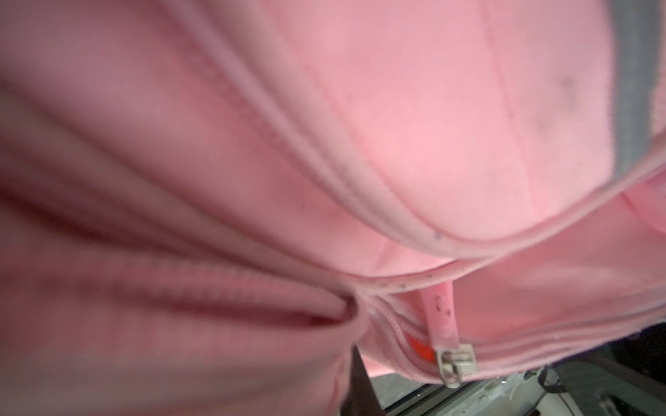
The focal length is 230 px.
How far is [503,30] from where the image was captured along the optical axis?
4.1 cm

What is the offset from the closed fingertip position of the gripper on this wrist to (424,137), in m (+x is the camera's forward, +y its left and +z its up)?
(-0.050, -0.018, 0.064)

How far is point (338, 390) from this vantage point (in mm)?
64

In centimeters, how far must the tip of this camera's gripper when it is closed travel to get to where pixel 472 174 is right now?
8.0

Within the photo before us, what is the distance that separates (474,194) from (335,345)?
55 mm

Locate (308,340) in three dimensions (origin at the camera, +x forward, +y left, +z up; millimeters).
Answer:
(68, 7, -35)

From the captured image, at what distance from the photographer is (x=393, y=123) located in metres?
0.044

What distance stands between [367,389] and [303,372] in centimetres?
1.8

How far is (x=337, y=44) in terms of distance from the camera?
40mm

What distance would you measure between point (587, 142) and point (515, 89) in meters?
0.021

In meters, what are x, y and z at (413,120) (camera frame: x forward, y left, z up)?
(0.044, -0.016, 0.016)

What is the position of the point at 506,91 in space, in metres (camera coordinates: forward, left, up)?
(0.044, -0.034, 0.021)

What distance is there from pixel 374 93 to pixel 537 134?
3.5cm

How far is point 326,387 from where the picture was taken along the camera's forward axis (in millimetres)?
65

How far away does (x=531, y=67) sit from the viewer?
0.143 feet

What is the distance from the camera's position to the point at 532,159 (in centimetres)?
4.9

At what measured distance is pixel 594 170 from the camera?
52 millimetres

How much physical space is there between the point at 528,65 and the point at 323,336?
7.7 centimetres

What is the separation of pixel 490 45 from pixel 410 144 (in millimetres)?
21

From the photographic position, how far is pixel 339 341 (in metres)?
0.072
